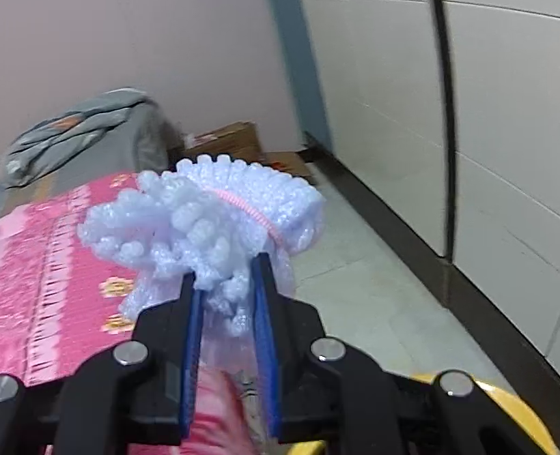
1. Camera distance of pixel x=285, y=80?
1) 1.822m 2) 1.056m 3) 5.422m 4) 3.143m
1
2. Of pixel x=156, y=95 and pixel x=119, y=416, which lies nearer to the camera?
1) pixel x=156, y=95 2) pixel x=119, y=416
2
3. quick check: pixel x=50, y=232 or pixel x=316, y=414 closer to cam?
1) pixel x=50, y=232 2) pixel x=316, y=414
2
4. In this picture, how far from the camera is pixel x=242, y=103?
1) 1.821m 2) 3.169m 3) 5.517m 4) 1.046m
1
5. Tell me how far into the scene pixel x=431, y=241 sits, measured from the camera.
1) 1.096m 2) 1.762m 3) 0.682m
1
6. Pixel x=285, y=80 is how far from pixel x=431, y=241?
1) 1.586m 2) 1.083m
2
